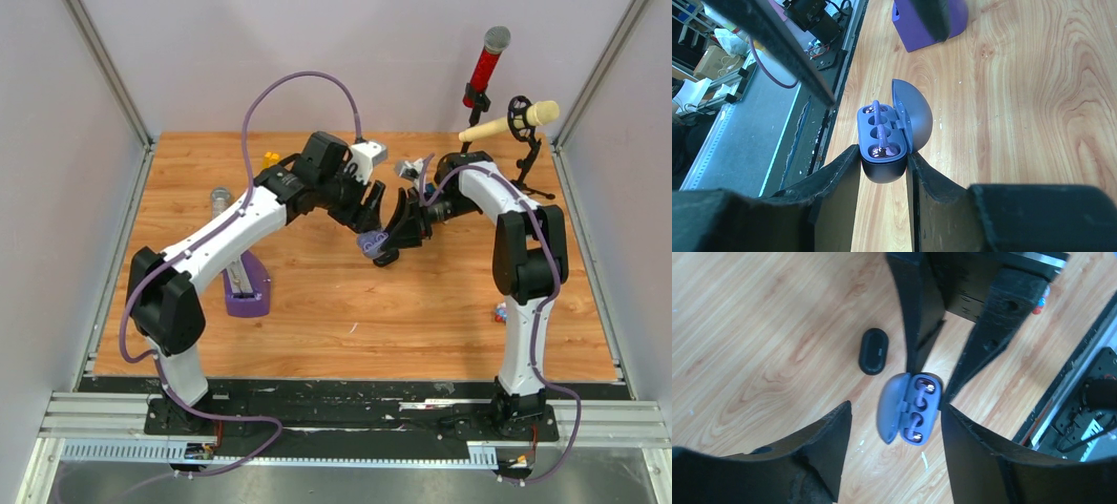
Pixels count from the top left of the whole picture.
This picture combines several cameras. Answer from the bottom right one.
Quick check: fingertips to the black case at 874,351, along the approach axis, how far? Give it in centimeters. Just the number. 14.7
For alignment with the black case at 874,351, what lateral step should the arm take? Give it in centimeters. 3.3 to the left
